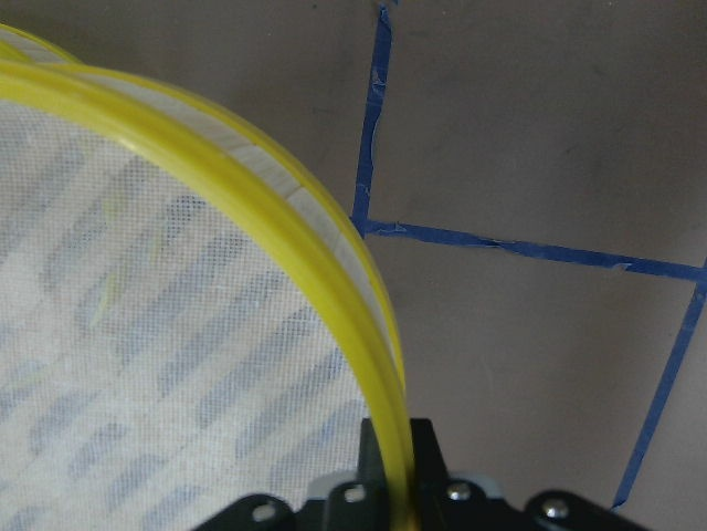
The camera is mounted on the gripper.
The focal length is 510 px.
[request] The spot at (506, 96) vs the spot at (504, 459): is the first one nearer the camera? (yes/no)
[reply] Yes
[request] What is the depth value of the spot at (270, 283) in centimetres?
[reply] About 14.6 cm
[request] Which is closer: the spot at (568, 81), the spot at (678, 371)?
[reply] The spot at (568, 81)
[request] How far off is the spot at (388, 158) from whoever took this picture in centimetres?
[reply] About 32.4 cm
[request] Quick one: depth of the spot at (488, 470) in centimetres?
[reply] About 39.6 cm
